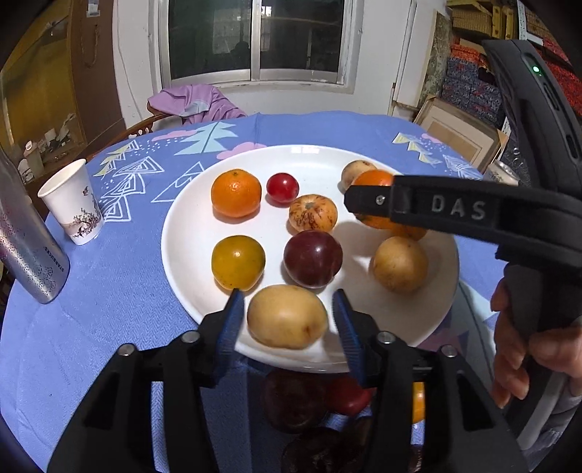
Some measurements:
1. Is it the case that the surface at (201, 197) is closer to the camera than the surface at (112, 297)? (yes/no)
no
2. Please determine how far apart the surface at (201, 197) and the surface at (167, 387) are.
18.2 centimeters
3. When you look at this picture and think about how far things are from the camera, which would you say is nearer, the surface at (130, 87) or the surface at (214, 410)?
the surface at (214, 410)
